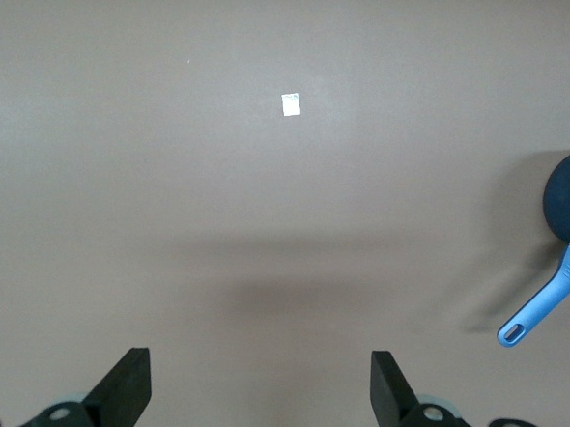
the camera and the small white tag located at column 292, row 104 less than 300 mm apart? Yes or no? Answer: No
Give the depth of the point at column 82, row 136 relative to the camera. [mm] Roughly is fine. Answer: About 568 mm
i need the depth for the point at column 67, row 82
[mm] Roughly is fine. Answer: About 558 mm
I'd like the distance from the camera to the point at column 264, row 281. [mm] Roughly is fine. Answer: About 588 mm
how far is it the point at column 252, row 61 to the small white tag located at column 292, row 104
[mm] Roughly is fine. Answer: About 85 mm
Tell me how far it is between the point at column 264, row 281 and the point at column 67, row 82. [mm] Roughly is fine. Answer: About 423 mm
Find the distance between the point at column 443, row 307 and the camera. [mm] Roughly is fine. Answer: About 583 mm
